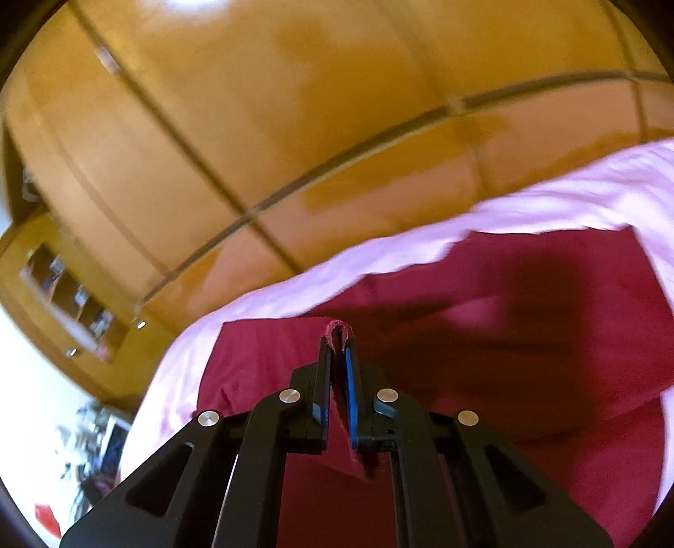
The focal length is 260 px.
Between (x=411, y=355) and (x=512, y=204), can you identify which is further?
(x=512, y=204)

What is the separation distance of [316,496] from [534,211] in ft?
1.193

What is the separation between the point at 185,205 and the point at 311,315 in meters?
0.331

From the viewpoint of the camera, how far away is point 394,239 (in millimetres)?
344

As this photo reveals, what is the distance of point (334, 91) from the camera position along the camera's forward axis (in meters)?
0.281

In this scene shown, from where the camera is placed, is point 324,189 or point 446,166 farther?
point 324,189

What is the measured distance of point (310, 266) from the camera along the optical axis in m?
0.522

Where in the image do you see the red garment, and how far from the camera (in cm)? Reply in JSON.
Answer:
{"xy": [505, 303], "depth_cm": 18.2}

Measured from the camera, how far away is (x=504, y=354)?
0.163 meters

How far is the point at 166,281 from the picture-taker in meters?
0.590

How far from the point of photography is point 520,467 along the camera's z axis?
43 mm

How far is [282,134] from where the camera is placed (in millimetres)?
336

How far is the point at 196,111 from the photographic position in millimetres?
293

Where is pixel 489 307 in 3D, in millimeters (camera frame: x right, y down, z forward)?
(127, 21, 189)

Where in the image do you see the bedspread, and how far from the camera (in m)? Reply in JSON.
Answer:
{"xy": [547, 206], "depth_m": 0.219}

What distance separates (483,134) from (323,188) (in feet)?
0.865

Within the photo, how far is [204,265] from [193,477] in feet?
1.883

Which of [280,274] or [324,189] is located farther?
[280,274]

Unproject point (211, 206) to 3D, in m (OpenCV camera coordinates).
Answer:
(-0.230, -0.138, 0.429)
